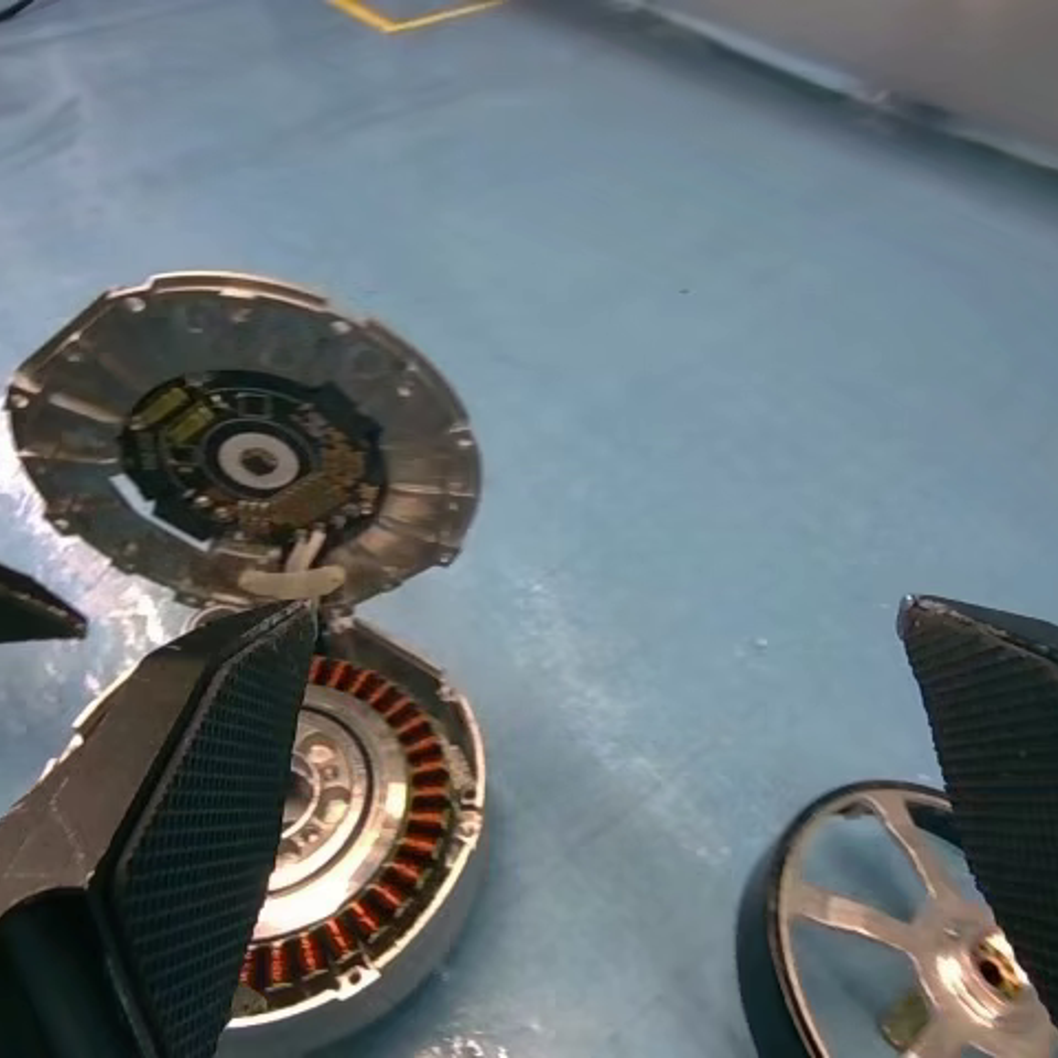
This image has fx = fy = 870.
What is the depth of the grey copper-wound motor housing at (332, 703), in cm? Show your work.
True span ≈ 14.3 cm
Edges: (188, 274), (425, 976)
Span in pixels = √((425 - 188)² + (976 - 274)²) = 741 px
Depth = focal length × true span / span in pixels = 870 × 14.3 / 741 = 16.8 cm
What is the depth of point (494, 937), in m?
0.199
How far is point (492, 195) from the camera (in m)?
0.461
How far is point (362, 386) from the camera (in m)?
0.169
